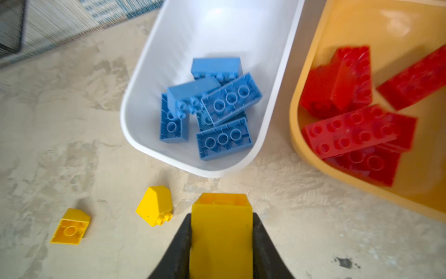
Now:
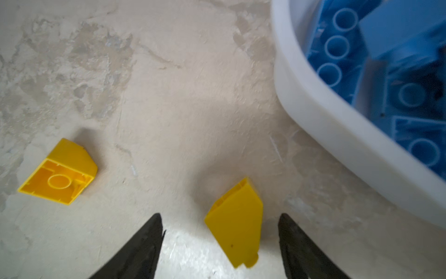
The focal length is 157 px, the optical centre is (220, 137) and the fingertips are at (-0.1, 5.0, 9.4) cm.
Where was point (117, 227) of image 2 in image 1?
[107, 246]
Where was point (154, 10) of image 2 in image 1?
[103, 123]
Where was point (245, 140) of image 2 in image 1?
[158, 167]
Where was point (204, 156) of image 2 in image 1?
[142, 185]
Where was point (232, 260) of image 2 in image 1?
[150, 223]
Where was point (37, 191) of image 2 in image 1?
[59, 240]
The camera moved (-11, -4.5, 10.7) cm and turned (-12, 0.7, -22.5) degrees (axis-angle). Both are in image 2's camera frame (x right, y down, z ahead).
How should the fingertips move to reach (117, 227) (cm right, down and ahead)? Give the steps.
Same point in image 1: (107, 246)
Lens distortion: small, but non-square pixels can throw off triangulation
Estimated depth ~ 12.7 cm
Right of the camera ~ -8.4 cm
Down from the camera ~ 6.8 cm
Offset = (right, down, depth) - fingertips = (-8.4, 6.8, 12.7) - (-0.1, 5.0, 9.4) = (-8.3, 1.8, 3.3) cm
Between the fingers? no
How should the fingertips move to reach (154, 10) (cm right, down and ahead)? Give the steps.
Same point in image 1: (103, 123)
Lens distortion: small
With the camera's turn undone = (103, 123) rotated by (12, -0.7, 22.5) degrees = (113, 40)
Parallax in x = 113 - 154 = -41 px
Pixels from centre = 113 - 220 = -107 px
Depth = (focal length * move right - pixels from centre * move ahead) / parallax = (157 * (-11) - (-107) * 10.7) / (-41) = (-1727 - (-1144.9)) / (-41) = -582.1 / (-41) = 14.2 cm
Right of the camera ~ -6.0 cm
Down from the camera ~ -10.7 cm
Offset = (right, down, depth) - fingertips = (-6.0, -10.7, 14.2) - (-0.1, 5.0, 9.4) = (-5.9, -15.7, 4.8) cm
Between the fingers? no
